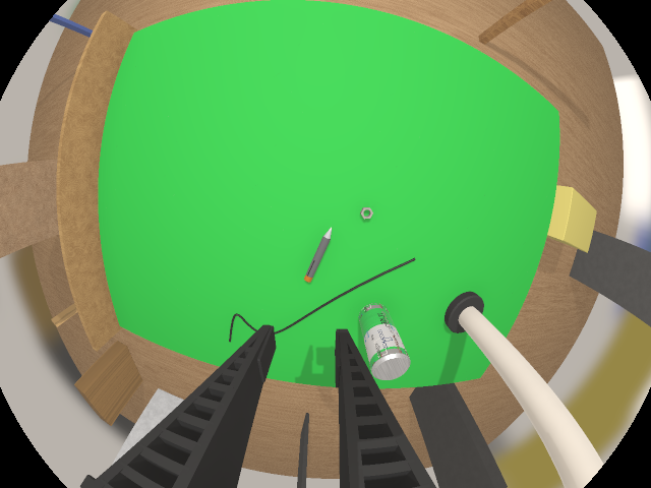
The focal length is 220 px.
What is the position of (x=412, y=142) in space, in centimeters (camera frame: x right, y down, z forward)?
(13.2, -15.4, 29.5)

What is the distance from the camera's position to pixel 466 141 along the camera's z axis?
0.291 meters

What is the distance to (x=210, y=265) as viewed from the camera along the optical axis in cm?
34.6

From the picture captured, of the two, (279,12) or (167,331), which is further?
(167,331)

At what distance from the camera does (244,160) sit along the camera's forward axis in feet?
0.986

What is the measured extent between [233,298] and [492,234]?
0.494 meters

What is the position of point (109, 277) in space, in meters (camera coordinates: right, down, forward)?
(-0.533, 0.081, 0.355)

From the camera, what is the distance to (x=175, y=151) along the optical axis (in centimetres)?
29.1

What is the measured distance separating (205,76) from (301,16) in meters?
0.191

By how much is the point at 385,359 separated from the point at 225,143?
0.377 metres

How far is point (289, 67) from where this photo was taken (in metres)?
0.260

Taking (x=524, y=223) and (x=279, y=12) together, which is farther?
(x=524, y=223)

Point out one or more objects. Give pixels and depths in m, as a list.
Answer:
- nut (369, 215): 0.320 m
- can (382, 343): 0.264 m
- marker (317, 256): 0.329 m

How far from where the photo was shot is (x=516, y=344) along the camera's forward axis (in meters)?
1.491

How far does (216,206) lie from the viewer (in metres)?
0.319

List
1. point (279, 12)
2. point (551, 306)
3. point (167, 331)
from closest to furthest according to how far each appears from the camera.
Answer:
point (279, 12), point (167, 331), point (551, 306)

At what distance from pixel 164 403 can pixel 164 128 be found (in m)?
2.706

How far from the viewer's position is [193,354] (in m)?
0.406
